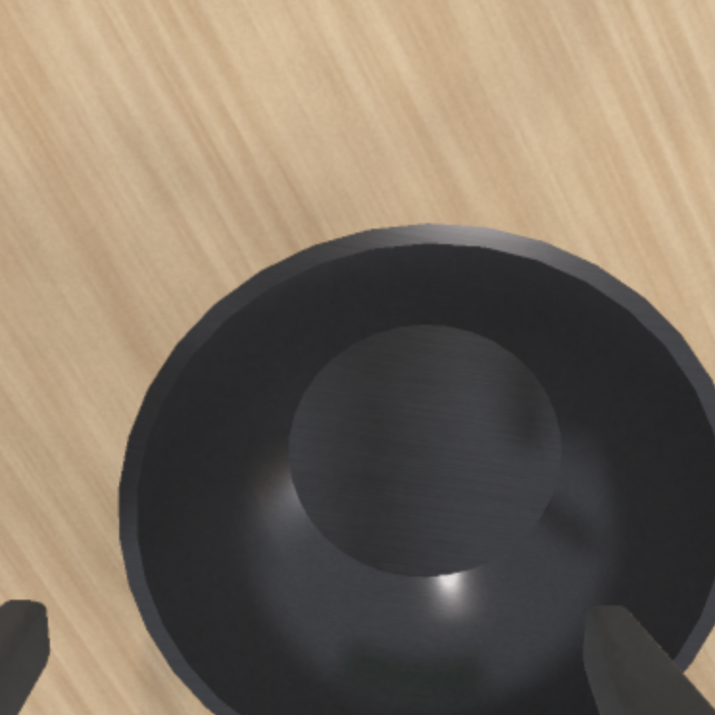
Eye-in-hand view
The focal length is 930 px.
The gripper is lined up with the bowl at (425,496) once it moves 18 millimetres to the right and 2 millimetres up.
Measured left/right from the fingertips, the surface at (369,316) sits 8 millimetres to the right.
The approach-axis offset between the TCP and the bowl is 41 millimetres.
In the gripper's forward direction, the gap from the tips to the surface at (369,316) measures 38 millimetres.
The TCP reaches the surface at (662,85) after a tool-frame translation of 60 millimetres to the right, 81 millimetres up and 45 millimetres forward.
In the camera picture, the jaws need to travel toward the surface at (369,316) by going up.
